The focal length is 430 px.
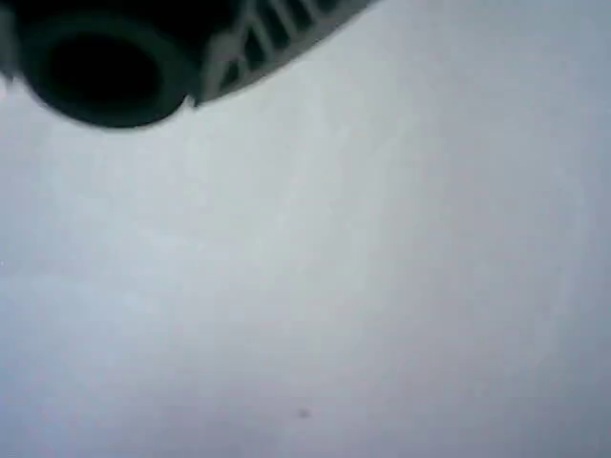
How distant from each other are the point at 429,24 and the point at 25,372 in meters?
0.29

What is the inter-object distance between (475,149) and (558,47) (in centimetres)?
5.7

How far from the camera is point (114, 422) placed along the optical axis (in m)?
0.26

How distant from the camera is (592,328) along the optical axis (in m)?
0.23

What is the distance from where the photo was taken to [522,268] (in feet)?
0.75

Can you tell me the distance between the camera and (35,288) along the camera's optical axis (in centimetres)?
24.4

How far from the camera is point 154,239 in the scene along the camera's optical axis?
0.765 feet

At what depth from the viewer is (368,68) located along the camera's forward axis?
206 mm

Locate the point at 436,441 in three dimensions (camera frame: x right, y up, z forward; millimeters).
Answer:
(80, -129, 256)

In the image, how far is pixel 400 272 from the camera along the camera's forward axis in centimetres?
23.1

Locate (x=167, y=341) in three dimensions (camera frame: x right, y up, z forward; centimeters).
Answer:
(-7.5, -6.8, 24.8)

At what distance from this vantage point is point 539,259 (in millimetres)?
226

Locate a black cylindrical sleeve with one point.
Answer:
(96, 72)

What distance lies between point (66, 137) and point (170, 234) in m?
0.07

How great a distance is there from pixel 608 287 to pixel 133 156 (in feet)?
0.84
